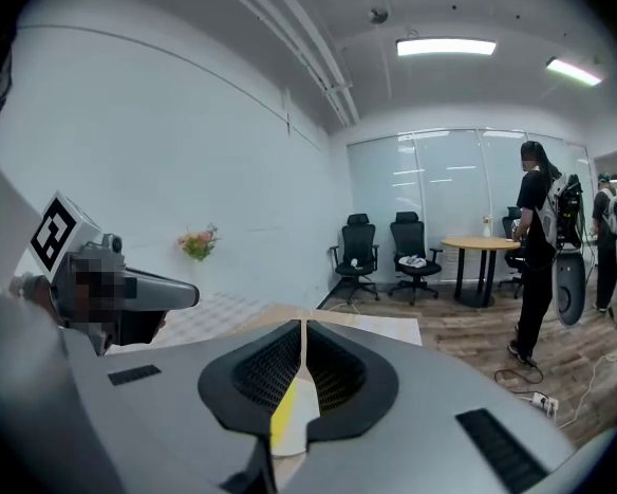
<question>Compute the depth of the spot at <303, 257> in camera coordinates. Answer in centimetres. Format: JSON</question>
<answer>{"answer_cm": 163}</answer>
<question>the depth at the spot at <407, 150>? Answer in centimetres. Format: JSON</question>
<answer>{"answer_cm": 201}</answer>
<question>Out of the spot at <266, 115> and the spot at <346, 268>, which one is the farther away? Format: JSON</question>
<answer>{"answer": "spot at <346, 268>"}</answer>
<question>How far does the camera sit from the spot at <301, 294>? Answer in centimetres. Format: JSON</question>
<answer>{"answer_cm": 157}</answer>
<question>Using depth, how far is the spot at <337, 175> from the spot at <266, 115>? Answer in centimetres. Format: JSON</question>
<answer>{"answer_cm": 165}</answer>
<question>The spot at <176, 276> and the spot at <337, 175>: which of them is farther from the lens? Format: JSON</question>
<answer>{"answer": "spot at <337, 175>"}</answer>
<question>Between the spot at <346, 268> and the spot at <176, 276>, what's the distance? Answer in centimetres. Format: JSON</question>
<answer>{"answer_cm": 190}</answer>
<question>Could you work out the distance between the spot at <301, 294> and the spot at <303, 257>? Answer in centimetres. Format: JSON</question>
<answer>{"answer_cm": 38}</answer>
